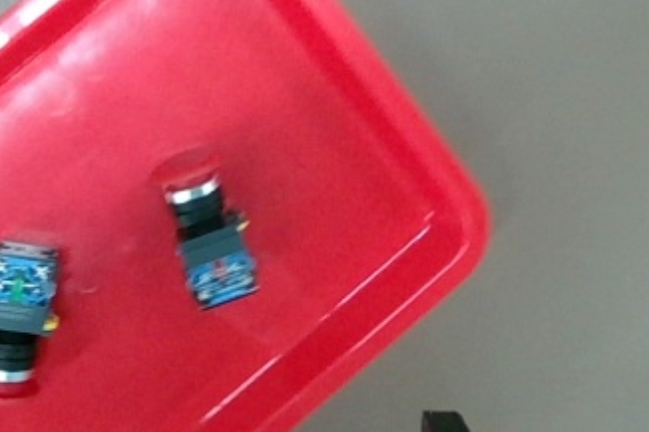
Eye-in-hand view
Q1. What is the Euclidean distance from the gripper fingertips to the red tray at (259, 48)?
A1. 28.3 centimetres

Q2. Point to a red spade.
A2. red spade not visible

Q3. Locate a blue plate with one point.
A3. not in view

